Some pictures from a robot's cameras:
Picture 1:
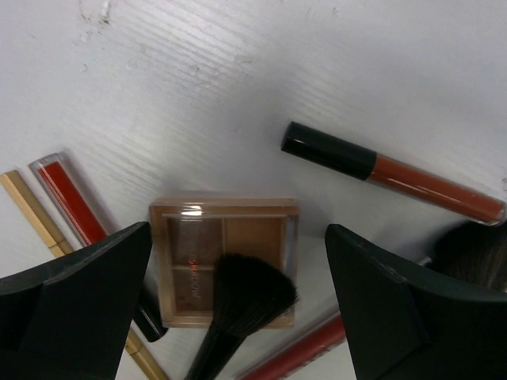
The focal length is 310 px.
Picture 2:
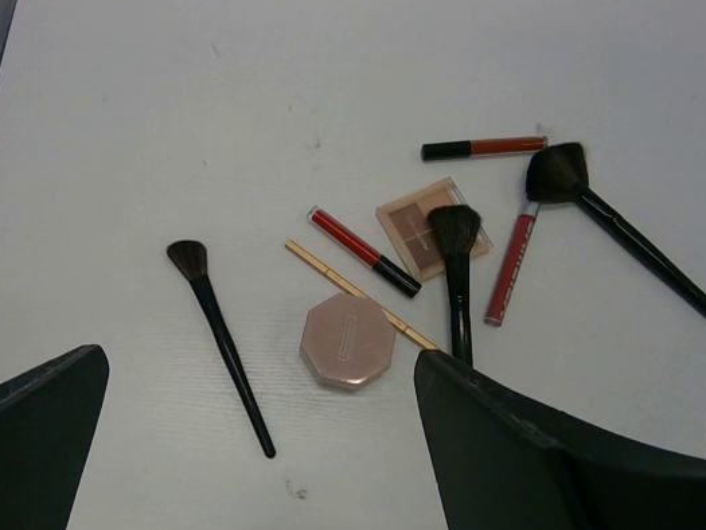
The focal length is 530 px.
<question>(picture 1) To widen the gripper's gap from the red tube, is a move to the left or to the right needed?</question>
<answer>right</answer>
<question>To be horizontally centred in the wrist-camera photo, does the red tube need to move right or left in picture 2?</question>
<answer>left</answer>
